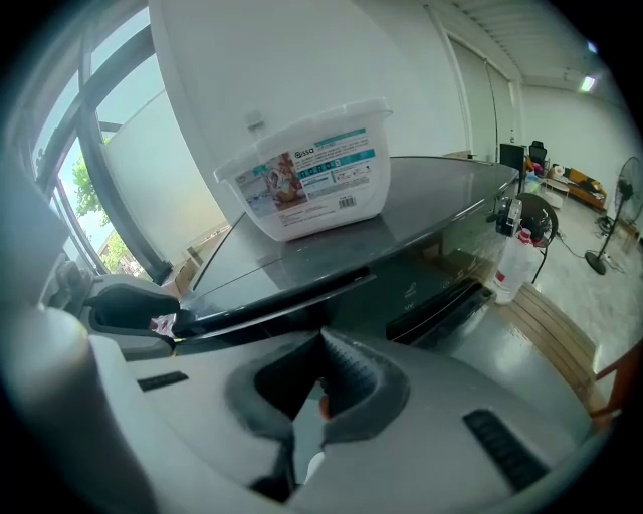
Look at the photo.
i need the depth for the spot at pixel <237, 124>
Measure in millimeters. 561 mm.
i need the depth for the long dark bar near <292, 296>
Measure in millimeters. 107 mm.
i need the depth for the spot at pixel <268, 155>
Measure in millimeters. 105 mm.
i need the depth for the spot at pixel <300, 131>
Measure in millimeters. 93 mm.
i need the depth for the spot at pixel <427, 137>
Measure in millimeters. 858 mm.
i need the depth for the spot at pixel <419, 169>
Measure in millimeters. 242 mm.
